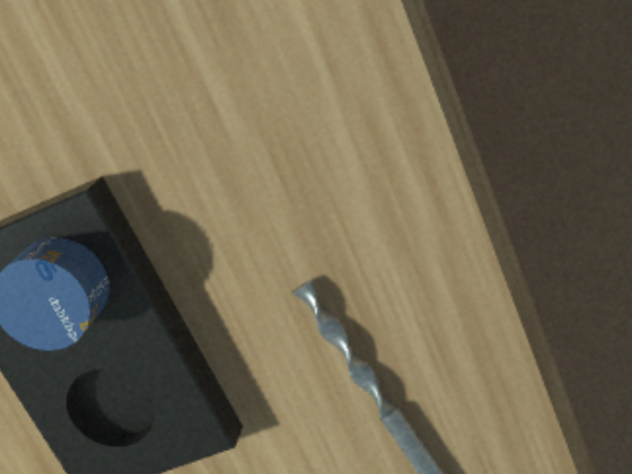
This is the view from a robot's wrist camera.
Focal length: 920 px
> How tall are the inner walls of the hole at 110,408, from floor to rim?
around 0.5 cm
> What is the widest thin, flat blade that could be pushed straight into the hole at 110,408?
around 2.0 cm
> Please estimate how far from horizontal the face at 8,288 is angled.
around 0 degrees
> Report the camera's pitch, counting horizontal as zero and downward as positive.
around 67 degrees
